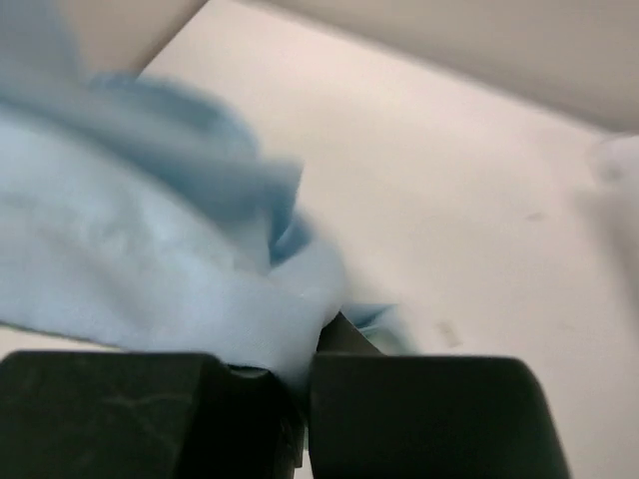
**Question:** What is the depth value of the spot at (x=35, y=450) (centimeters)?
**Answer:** Roughly 2.9 centimeters from the viewpoint.

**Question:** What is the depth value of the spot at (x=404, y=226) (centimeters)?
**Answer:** Roughly 45.1 centimeters from the viewpoint.

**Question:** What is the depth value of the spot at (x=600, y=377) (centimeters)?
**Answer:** Roughly 37.4 centimeters from the viewpoint.

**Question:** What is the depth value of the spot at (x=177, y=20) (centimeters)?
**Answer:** Roughly 60.7 centimeters from the viewpoint.

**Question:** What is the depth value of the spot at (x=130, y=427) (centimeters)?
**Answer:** Roughly 3.0 centimeters from the viewpoint.

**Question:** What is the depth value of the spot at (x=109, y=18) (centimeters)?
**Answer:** Roughly 51.6 centimeters from the viewpoint.

